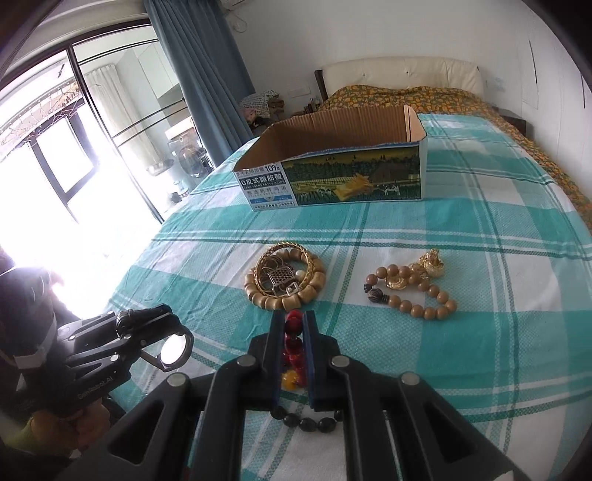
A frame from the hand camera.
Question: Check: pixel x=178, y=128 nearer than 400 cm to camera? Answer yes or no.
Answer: Yes

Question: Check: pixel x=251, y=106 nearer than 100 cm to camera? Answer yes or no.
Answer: No

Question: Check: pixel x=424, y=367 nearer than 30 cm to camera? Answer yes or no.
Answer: Yes

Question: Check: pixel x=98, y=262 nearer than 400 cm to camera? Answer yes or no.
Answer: Yes

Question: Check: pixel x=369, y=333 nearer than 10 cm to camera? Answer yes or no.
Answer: No

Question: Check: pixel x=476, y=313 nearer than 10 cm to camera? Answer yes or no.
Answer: No

